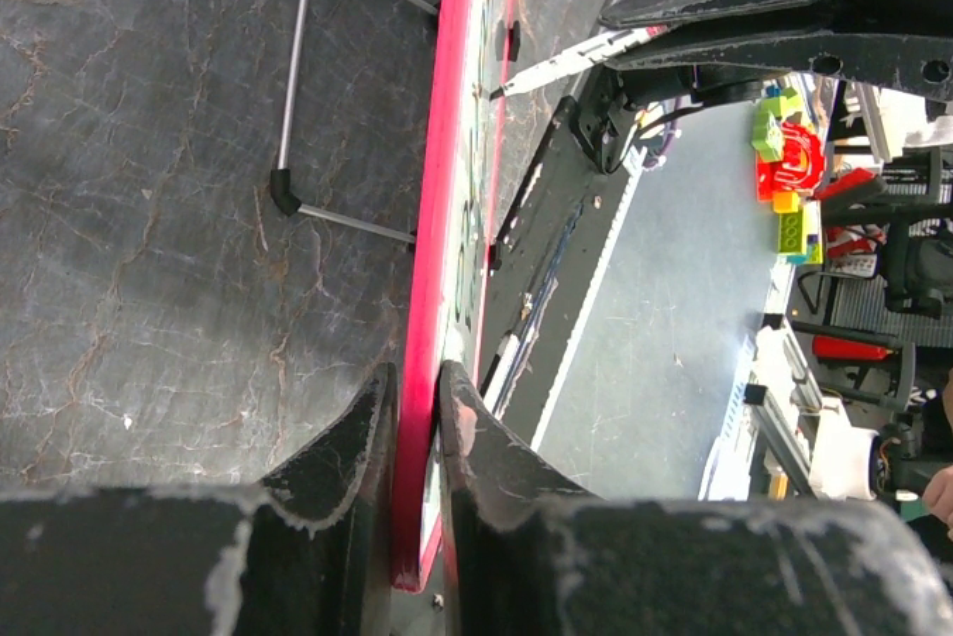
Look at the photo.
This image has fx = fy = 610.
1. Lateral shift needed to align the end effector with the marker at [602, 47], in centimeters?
Best guess: 7.3 cm right.
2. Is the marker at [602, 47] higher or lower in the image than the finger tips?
The marker at [602, 47] is higher in the image.
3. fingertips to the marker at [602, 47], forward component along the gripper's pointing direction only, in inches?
Approx. 5.8 in.
